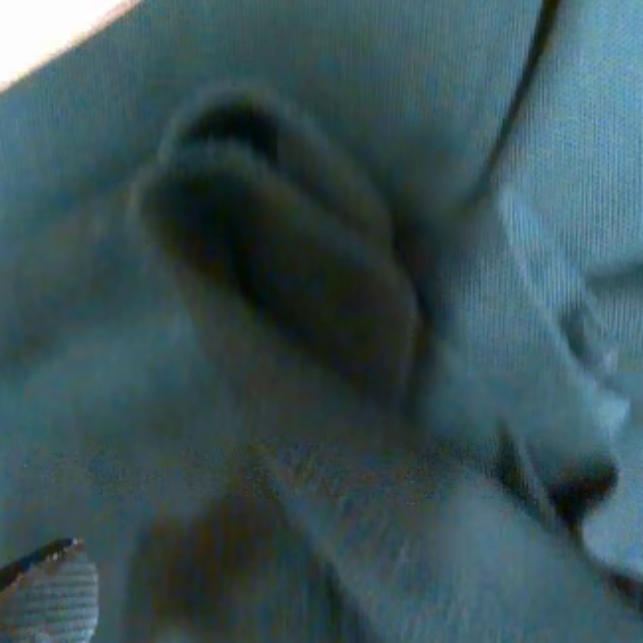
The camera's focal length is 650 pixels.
Quick one: fingertip distance to the garment at (x=367, y=266)? I need it in m.
around 0.057 meters

